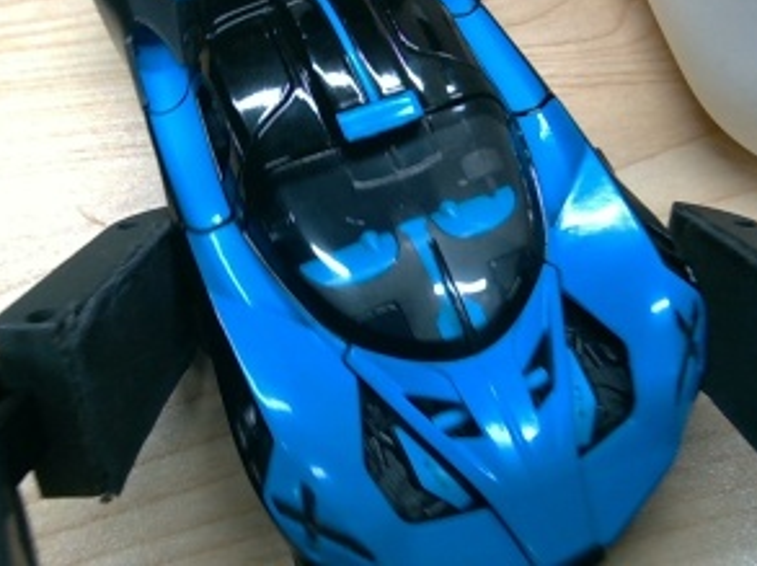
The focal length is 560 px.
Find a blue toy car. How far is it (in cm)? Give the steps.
Pixel: (458, 308)
Opposite edges: (208, 294), (606, 166)
Apparent span = sqrt((606 - 208)^2 + (294 - 166)^2) = 418 px
Actual span: about 5.7 cm
Distance = focal length * actual span / apparent span = 560 * 5.7 / 418 = 7.6 cm
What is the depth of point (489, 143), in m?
0.07
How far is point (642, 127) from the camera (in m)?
0.12
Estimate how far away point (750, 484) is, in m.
0.09
